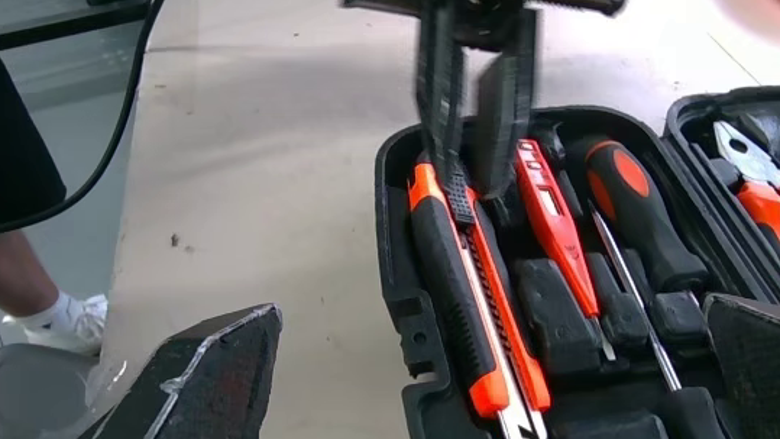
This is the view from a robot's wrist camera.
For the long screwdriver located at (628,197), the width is 2.2 cm.
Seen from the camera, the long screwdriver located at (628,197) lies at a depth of 24.3 cm.
